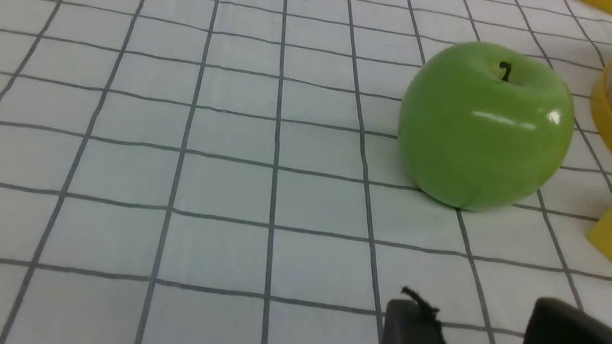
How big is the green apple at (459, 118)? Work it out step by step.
Actual size: about 7.7 cm
Edges: (404, 96), (561, 161)
Size in the image = sqrt((561 - 404)^2 + (161 - 96)^2) = 170 px
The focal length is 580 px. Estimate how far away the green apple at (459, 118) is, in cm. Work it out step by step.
Distance from the camera = focal length * actual size / size in the image = 580 * 7.7 / 170 = 26.3 cm
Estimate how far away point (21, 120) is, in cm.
29.7
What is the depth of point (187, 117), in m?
0.319
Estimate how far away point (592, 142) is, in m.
0.362
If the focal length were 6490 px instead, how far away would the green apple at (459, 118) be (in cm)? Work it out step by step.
Distance from the camera = focal length * actual size / size in the image = 6490 * 7.7 / 170 = 294.0 cm
